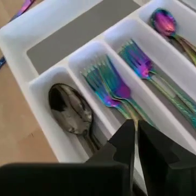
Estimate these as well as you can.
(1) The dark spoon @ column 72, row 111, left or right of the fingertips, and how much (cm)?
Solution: left 6.9 centimeters
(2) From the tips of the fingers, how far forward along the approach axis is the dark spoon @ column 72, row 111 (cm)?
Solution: 10.0 centimeters
